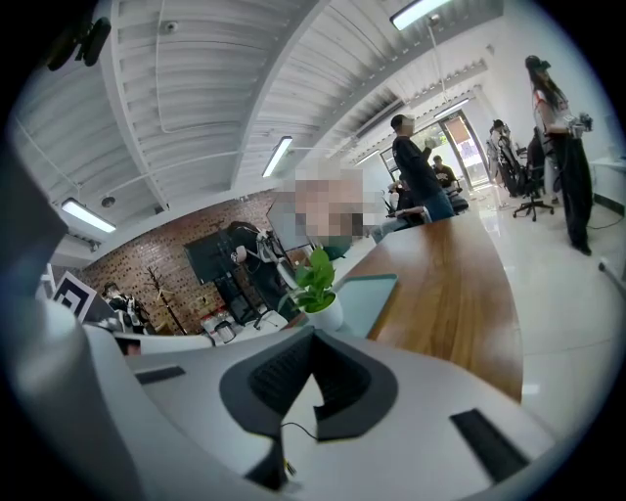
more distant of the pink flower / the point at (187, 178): Not in view.
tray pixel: (374, 293)
